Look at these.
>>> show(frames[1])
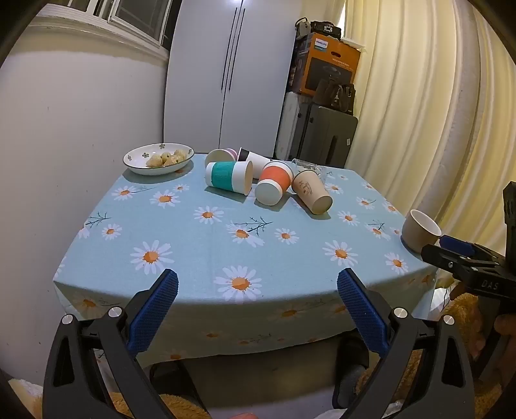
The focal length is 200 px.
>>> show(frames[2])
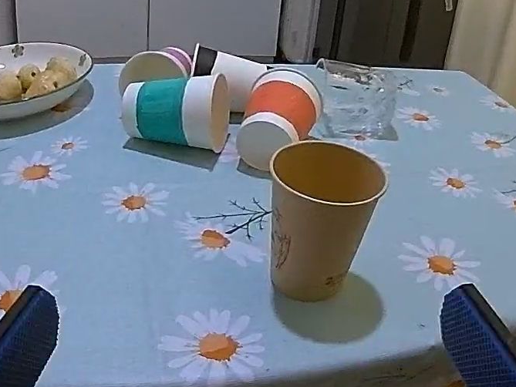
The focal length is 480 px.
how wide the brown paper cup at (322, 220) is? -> To fit around the brown paper cup at (322, 220), the fingers should spread 5.8 centimeters.
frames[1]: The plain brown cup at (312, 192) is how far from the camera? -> The plain brown cup at (312, 192) appears at a camera distance of 39.9 centimeters.
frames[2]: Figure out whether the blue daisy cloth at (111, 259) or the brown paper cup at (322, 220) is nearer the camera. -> Of the two, the brown paper cup at (322, 220) and the blue daisy cloth at (111, 259), the one nearest the camera is the brown paper cup.
